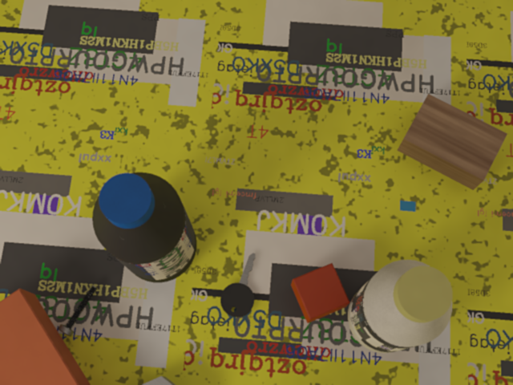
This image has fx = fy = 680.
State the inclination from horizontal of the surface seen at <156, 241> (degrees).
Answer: 60
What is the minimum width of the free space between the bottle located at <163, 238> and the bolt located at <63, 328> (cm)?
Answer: 2.6
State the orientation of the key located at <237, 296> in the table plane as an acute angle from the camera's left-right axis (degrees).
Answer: 89
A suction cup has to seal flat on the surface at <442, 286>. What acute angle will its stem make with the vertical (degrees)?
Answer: 0
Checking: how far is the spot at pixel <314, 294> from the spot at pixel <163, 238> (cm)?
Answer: 12.2
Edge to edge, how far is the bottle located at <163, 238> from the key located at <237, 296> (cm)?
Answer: 3.2
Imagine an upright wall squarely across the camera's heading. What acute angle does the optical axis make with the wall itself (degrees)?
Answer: 16
